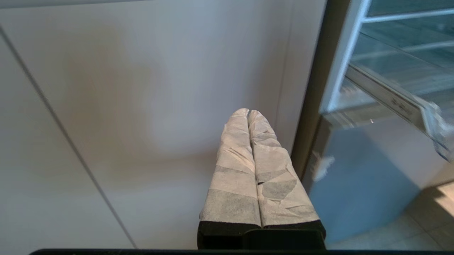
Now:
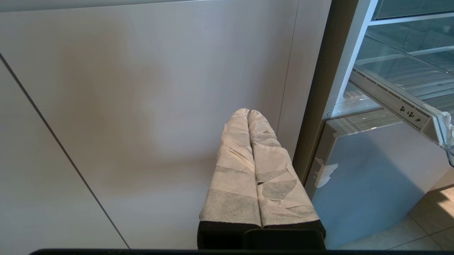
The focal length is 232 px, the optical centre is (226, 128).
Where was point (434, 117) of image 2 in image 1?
[422, 108]
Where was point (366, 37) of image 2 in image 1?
[362, 34]
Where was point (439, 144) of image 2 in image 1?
[428, 134]
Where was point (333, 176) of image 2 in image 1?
[330, 170]
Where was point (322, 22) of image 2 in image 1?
[317, 19]
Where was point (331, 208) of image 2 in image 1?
[328, 202]
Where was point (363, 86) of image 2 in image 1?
[358, 81]
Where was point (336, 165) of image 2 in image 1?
[332, 157]
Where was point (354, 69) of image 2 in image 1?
[349, 65]
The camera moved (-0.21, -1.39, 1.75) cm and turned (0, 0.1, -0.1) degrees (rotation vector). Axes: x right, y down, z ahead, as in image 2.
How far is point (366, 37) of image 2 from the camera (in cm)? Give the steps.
In image 1: (362, 34)
Lens distortion: small
With the camera's turn undone = (362, 34) rotated by (0, -0.1, 0.1) degrees = (362, 34)
Shift in x = 362 - 366 = -4 px, too small to triangulate
Depth by eye ≈ 48.8 cm
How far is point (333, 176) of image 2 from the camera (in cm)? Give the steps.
In image 1: (330, 170)
Lens distortion: small
With the camera's turn undone = (330, 170) rotated by (0, -0.1, 0.1) degrees = (329, 170)
Shift in y = 170 - 176 = -6 px, too small to triangulate
Depth by eye ≈ 62.1 cm
